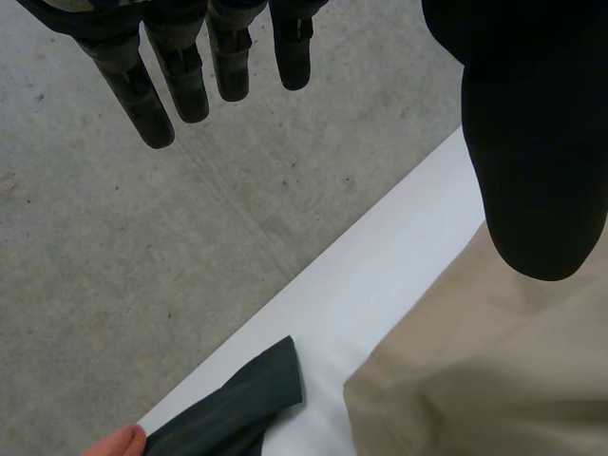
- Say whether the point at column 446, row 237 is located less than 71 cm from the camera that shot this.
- Yep
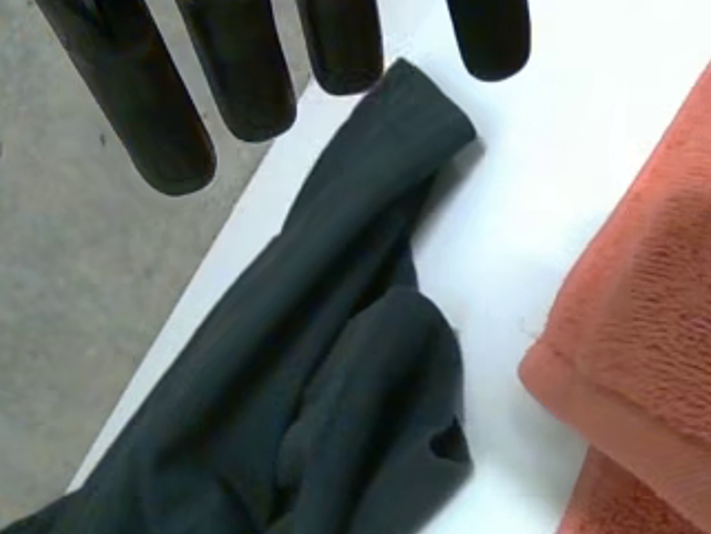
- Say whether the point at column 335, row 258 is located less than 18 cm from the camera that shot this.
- Nope
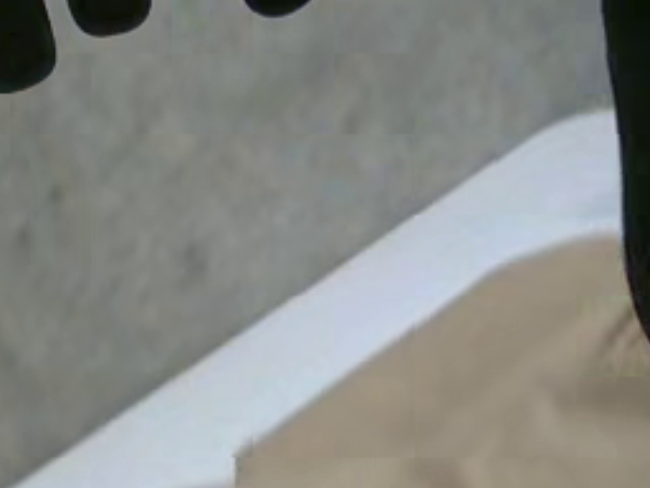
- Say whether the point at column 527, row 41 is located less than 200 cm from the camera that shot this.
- Yep
